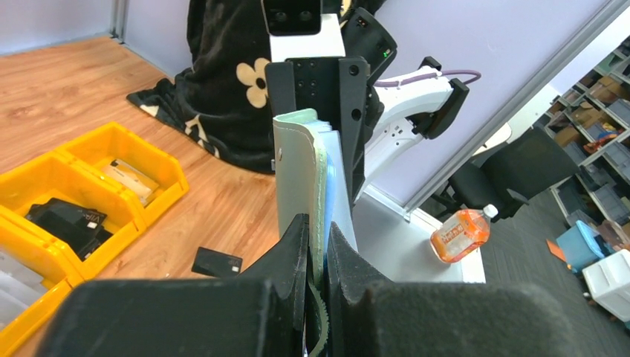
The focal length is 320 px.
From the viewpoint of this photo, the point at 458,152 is 0.868 m away.
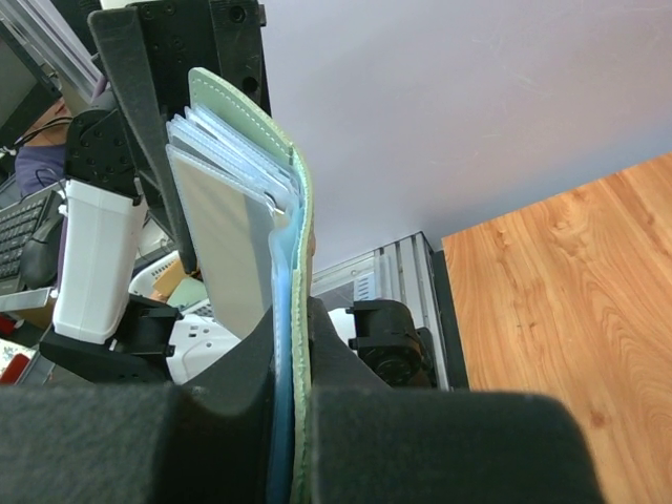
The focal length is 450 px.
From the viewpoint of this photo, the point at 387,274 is 0.747 m away.
